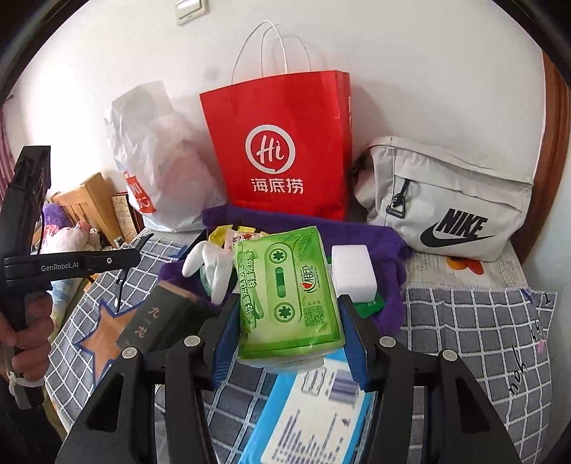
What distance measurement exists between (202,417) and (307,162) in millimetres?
331

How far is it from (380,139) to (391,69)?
0.16 meters

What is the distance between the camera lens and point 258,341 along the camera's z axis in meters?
0.10

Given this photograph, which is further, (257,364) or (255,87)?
(255,87)

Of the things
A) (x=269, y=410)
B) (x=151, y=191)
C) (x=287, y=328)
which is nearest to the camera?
(x=287, y=328)

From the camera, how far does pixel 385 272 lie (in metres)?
0.28

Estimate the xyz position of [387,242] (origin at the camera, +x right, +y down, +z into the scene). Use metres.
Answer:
(0.148, -0.001, 0.312)

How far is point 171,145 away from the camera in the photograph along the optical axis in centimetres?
33.5

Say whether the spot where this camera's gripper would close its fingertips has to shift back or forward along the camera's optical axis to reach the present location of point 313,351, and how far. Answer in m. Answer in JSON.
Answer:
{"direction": "back", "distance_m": 0.037}

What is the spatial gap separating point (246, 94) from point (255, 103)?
20mm

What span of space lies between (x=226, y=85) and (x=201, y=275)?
1.269 ft

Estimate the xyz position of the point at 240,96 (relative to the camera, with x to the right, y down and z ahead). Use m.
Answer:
(-0.075, -0.223, 0.276)

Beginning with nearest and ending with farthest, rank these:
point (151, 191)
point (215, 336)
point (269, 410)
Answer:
point (215, 336) → point (269, 410) → point (151, 191)

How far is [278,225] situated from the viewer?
0.40 m

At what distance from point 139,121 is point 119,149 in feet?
0.26

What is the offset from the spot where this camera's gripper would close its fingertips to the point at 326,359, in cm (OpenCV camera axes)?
(3.2, 7.0, 5.0)

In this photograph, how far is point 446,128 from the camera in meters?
0.30

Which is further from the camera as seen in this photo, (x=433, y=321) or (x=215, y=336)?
(x=433, y=321)

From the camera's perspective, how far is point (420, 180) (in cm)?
27.6

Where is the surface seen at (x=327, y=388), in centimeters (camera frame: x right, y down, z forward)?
(3.3, 12.6, 15.8)

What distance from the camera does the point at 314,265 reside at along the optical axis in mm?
115

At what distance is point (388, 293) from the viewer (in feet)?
0.84

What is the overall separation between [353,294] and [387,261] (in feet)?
0.26

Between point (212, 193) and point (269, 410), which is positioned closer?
point (269, 410)

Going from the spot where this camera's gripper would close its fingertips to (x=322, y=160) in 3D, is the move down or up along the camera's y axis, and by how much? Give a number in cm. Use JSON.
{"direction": "up", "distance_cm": 16.0}

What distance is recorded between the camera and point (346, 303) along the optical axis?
10.4cm

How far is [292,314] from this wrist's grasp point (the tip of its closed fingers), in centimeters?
2.8
